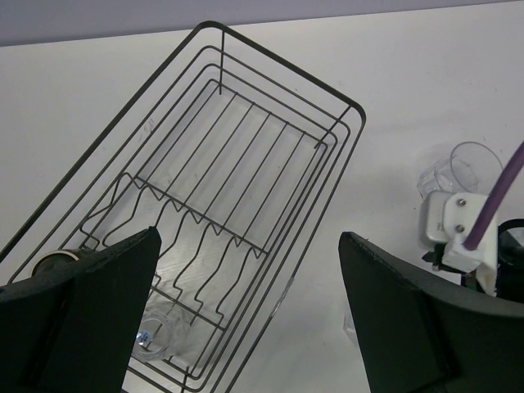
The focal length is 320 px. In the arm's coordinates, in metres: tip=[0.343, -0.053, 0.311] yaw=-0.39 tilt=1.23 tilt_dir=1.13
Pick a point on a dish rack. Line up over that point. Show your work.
Dish rack: pixel (226, 155)
Going straight down, the gripper lands at: (223, 286)
Gap right in the picture ≈ -0.006 m
Gap up in the picture ≈ 0.189 m
Picture right, in the arm's axes = (cos(yaw), sin(yaw)) = (cos(-0.39), sin(-0.39)) = (0.925, -0.380)
Picture up, in the arm's axes = (-sin(yaw), cos(yaw)) = (0.380, 0.925)
Move = gap right × picture right + gap up × picture up = -0.006 × (0.925, -0.380) + 0.189 × (0.380, 0.925) = (0.066, 0.177) m
Goal = tip + move = (0.343, -0.053) + (0.066, 0.177) = (0.409, 0.124) m
Distance to move = √(0.066² + 0.177²) = 0.189 m
Lined up before the move (within 0.02 m)? 0.189 ≥ 0.02, so no
